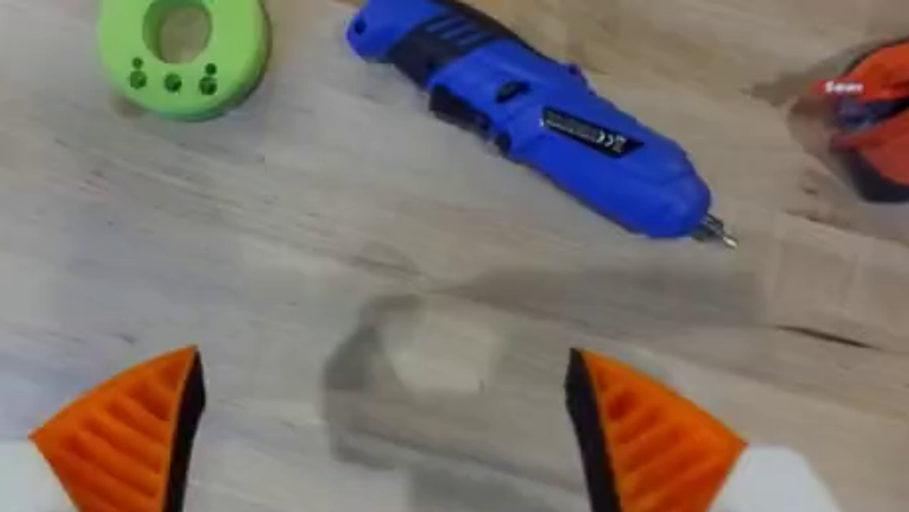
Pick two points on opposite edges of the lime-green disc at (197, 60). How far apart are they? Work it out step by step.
True size: about 8.6 cm
Endpoints: (103, 60), (265, 60)
Apparent size = 265 - 103 = 162 px
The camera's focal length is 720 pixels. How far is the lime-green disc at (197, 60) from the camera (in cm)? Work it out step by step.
Distance = focal length * true size / apparent size = 720 * 8.6 / 162 = 38.2 cm
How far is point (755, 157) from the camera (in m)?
0.39
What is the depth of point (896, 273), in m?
0.39
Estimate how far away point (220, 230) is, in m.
0.41
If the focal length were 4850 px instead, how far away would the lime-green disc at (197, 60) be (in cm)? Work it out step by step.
Distance = focal length * true size / apparent size = 4850 * 8.6 / 162 = 257.5 cm
